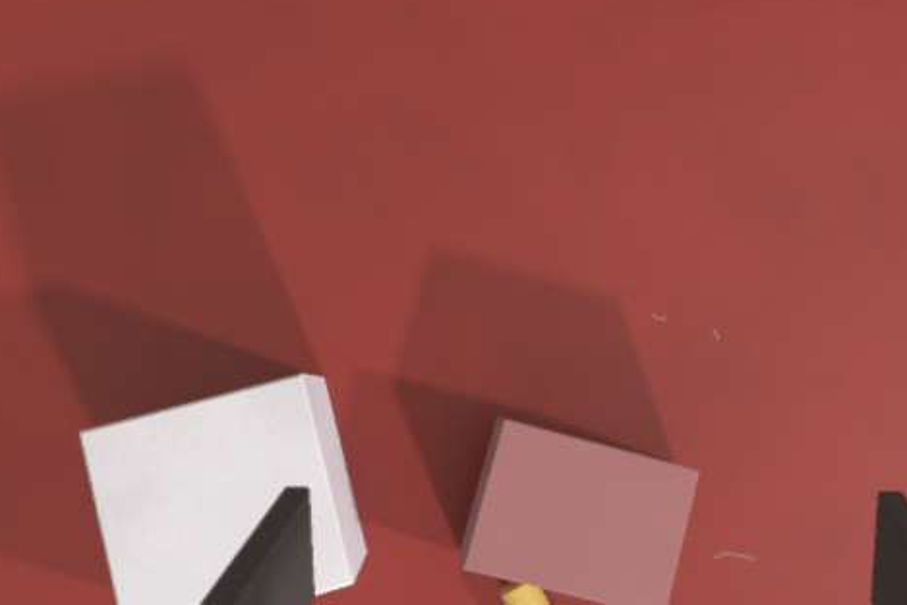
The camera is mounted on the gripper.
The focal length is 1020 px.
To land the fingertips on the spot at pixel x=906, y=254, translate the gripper 3.7 inches to the right, 0.4 inches up and 6.4 inches forward.
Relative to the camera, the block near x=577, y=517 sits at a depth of 9.9 inches.
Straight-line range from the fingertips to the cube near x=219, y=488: 4.3 inches.
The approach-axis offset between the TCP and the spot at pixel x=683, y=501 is 4.1 inches.
